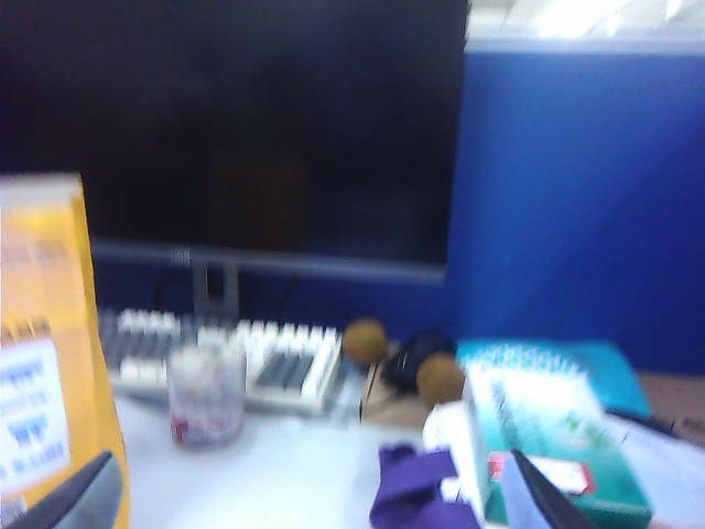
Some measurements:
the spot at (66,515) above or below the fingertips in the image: Below.
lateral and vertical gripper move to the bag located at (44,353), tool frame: Left 0.175 m; down 0.114 m.
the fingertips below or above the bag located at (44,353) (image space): Below.
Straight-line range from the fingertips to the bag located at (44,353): 0.259 m.
